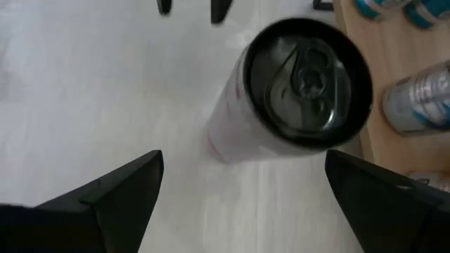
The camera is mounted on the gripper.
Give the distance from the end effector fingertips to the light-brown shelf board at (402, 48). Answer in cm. Approx. 24.5 cm.
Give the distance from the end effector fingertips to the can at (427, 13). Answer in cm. Approx. 27.0 cm.
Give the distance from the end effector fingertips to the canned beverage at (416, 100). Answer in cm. Approx. 18.4 cm.
